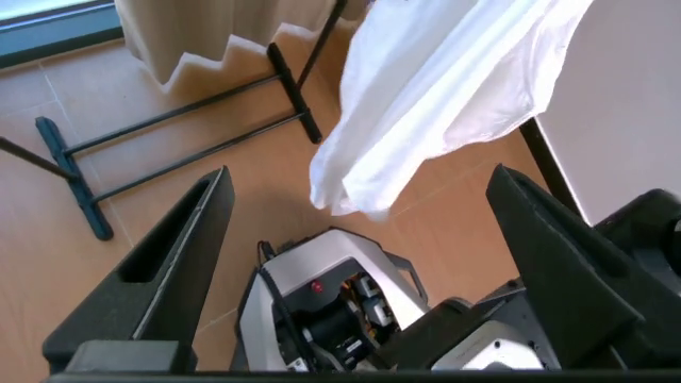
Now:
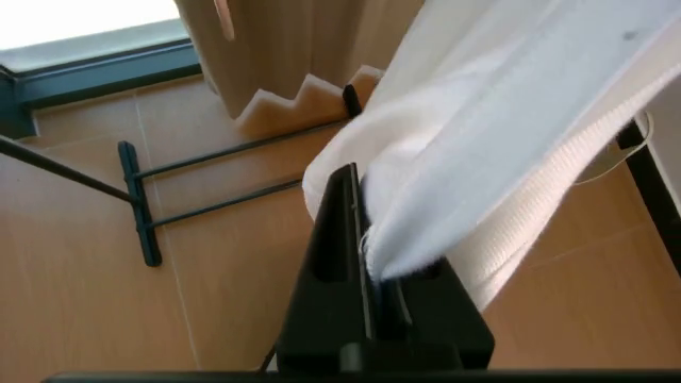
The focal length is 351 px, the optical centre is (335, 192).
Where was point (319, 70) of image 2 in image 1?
[241, 30]
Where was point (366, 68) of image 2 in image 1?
[285, 26]
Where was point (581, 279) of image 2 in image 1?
[481, 193]
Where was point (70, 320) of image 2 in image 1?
[21, 309]
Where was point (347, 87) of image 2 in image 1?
[270, 45]
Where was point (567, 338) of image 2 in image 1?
[475, 240]
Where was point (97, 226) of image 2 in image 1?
[29, 209]
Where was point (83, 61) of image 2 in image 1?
out of view
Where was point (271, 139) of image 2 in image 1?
[204, 102]
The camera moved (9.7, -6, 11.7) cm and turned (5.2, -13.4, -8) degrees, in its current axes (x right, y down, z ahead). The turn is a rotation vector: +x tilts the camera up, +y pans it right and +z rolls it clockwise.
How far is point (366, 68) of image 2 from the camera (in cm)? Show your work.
In image 1: (285, 26)
Lens distortion: small
Without the rotation = (285, 26) rotated by (-5.2, 13.4, 8) degrees = (388, 64)
Disparity in x = 388 - 366 = 22 px
Pixels from centre = 388 - 335 = 53 px
Depth = (focal length * move right - pixels from centre * move ahead) / disparity = (351 * 9.7 - 53 * 11.7) / 22 = (3404.7 - 620.1) / 22 = 2784.6 / 22 = 126.6 cm
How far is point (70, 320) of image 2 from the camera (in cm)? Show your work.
In image 1: (21, 309)
Lens distortion: small
Without the rotation = (21, 309) rotated by (-5.2, 13.4, 8) degrees = (127, 289)
Disparity in x = 127 - 70 = 57 px
Pixels from centre = 127 - 335 = -208 px
Depth = (focal length * move right - pixels from centre * move ahead) / disparity = (351 * 9.7 - (-208) * 11.7) / 57 = (3404.7 - (-2433.6)) / 57 = 5838.3 / 57 = 102.4 cm
